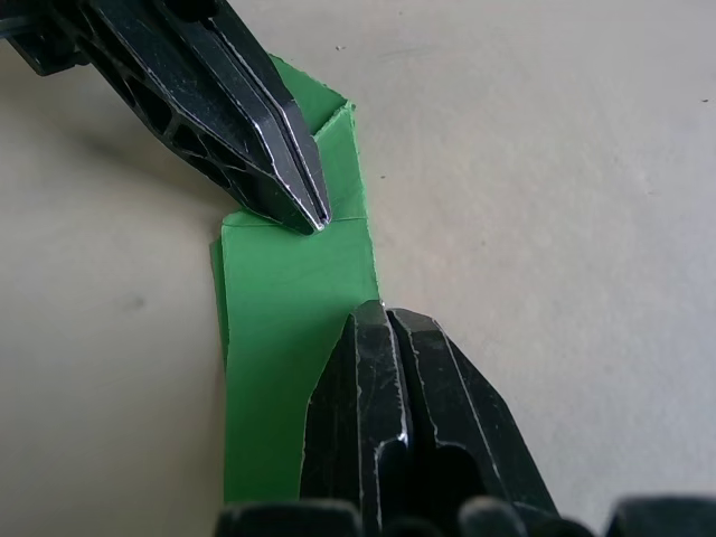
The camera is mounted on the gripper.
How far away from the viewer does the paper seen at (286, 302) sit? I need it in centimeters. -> 10.4 cm from the camera.
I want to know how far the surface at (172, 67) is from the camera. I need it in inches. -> Close to 3.7 in.
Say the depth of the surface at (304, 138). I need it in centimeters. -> About 10.3 cm.
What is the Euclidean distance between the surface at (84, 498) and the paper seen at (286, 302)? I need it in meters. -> I'd say 0.054 m.
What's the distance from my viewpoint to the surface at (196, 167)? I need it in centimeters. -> Somewhere near 11.0 cm.
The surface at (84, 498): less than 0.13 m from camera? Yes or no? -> Yes
